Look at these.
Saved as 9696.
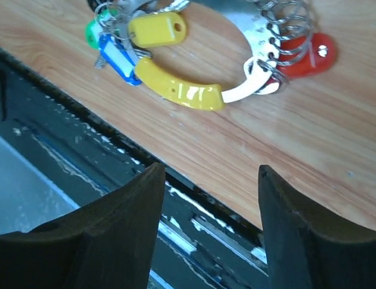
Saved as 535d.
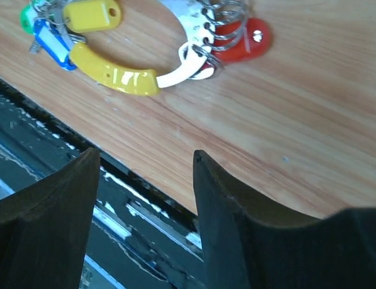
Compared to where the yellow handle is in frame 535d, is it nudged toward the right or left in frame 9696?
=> right
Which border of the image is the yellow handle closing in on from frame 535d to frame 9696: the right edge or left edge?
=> right edge
